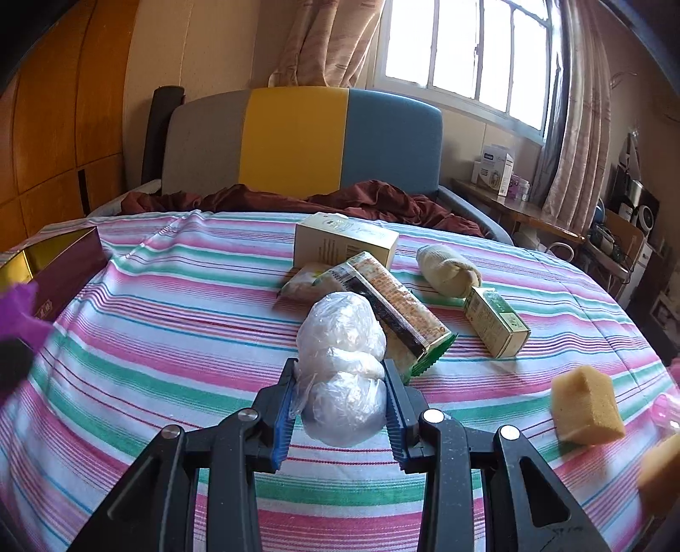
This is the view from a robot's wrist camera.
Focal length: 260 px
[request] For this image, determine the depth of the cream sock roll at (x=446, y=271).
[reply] approximately 245 mm
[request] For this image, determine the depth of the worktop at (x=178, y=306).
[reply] approximately 198 mm
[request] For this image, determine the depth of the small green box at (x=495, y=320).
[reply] approximately 194 mm
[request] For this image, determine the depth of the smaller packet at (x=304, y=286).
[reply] approximately 217 mm
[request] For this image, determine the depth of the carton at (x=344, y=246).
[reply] approximately 246 mm
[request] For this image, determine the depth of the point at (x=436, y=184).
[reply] approximately 885 mm
